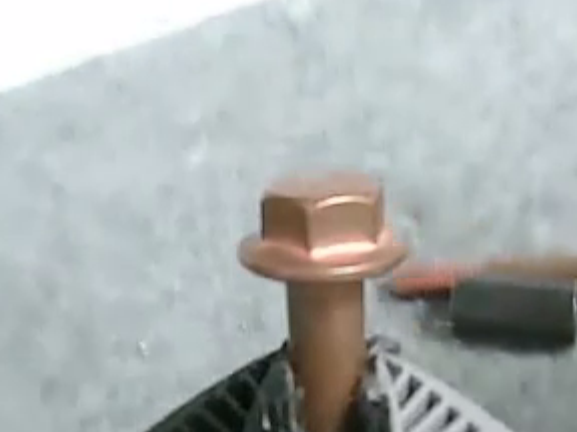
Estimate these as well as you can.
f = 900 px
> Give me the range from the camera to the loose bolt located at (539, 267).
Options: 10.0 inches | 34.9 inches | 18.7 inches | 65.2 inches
10.0 inches
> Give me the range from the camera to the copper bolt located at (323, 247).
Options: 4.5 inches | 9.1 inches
4.5 inches
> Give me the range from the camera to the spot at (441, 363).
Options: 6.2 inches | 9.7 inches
9.7 inches
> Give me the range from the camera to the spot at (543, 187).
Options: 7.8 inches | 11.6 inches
11.6 inches
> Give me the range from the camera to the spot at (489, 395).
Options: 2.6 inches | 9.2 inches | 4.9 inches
9.2 inches
